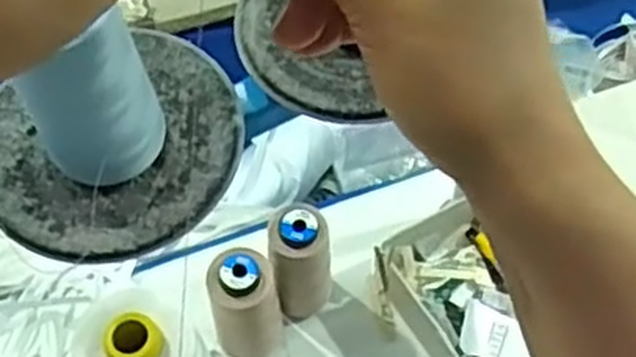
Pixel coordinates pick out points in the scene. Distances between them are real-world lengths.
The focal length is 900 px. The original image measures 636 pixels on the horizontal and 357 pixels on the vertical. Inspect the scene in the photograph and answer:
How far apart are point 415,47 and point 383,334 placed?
46.9cm

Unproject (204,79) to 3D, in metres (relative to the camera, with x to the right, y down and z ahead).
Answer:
(-0.054, -0.047, 0.425)

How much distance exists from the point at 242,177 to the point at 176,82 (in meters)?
0.434

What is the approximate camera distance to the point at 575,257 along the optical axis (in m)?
0.247

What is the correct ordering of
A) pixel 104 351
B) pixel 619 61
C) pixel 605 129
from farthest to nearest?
pixel 619 61
pixel 605 129
pixel 104 351

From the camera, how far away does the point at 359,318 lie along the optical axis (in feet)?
2.282

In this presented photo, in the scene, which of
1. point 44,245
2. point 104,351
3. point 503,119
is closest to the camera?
point 503,119

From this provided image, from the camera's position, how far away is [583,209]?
24.2 centimetres

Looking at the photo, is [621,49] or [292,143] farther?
[621,49]

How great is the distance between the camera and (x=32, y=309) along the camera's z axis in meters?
0.698

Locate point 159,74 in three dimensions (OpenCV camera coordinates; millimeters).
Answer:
(-76, -50, 429)

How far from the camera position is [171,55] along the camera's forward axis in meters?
0.433

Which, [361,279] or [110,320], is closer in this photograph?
[110,320]

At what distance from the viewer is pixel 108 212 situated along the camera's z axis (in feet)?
1.299

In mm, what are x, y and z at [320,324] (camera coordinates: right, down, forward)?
(2, 113, 695)

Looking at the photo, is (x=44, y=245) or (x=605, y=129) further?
(x=605, y=129)

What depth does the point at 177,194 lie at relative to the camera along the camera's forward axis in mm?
399

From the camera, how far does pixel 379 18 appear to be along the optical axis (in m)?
0.251

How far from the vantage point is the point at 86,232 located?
1.283ft

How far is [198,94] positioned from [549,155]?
8.54 inches

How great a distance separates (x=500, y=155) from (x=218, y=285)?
0.373 metres

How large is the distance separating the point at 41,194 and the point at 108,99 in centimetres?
7.6

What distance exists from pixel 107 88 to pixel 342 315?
1.287ft
